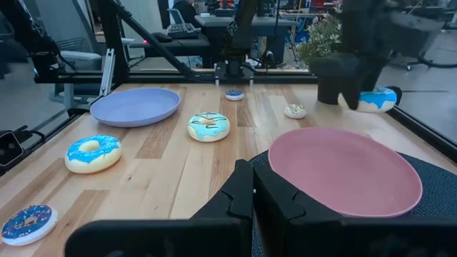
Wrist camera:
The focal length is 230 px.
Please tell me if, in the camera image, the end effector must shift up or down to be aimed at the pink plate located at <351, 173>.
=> down
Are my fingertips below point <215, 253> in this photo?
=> no
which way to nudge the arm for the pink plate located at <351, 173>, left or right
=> right
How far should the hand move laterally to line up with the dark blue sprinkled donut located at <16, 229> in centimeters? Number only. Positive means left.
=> 23.5
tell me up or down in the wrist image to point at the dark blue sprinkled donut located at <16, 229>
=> down
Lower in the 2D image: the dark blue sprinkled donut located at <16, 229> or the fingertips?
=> the dark blue sprinkled donut located at <16, 229>
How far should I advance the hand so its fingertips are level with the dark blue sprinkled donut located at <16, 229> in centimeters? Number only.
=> 9.3
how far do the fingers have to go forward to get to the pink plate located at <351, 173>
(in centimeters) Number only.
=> 19.6
